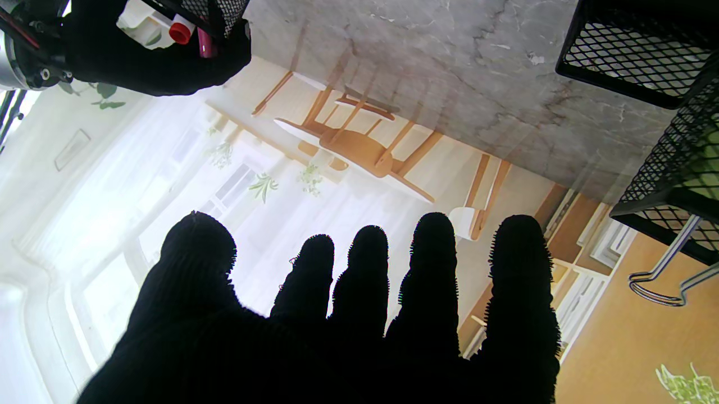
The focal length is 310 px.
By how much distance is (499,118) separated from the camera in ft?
1.126

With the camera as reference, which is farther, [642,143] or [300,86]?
[300,86]

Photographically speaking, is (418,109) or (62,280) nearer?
(418,109)

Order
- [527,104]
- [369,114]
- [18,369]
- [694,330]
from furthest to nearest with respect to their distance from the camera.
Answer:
[18,369] → [369,114] → [694,330] → [527,104]

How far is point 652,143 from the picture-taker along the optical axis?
233 millimetres

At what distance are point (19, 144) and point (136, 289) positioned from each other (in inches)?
34.49

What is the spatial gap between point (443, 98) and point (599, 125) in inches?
6.72

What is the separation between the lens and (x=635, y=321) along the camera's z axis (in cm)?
35.5

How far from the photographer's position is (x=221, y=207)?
641 mm

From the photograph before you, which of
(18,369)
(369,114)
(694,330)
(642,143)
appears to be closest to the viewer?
(642,143)

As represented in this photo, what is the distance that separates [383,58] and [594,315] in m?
0.401

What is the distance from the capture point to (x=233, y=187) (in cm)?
65.7

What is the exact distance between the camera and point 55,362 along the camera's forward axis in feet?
2.053

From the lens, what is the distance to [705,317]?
33.6cm

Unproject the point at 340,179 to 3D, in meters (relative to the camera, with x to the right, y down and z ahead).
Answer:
(-0.020, -0.048, 0.551)

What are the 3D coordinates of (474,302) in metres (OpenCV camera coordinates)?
(0.166, 0.130, 0.412)

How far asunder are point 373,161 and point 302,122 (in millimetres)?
216

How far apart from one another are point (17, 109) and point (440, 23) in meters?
1.407

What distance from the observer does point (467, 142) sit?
485 millimetres

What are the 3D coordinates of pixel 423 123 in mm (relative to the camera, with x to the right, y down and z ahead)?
(122, -140, 519)

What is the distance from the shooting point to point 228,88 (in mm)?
781

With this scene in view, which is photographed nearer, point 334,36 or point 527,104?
point 527,104

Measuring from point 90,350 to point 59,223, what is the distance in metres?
0.392
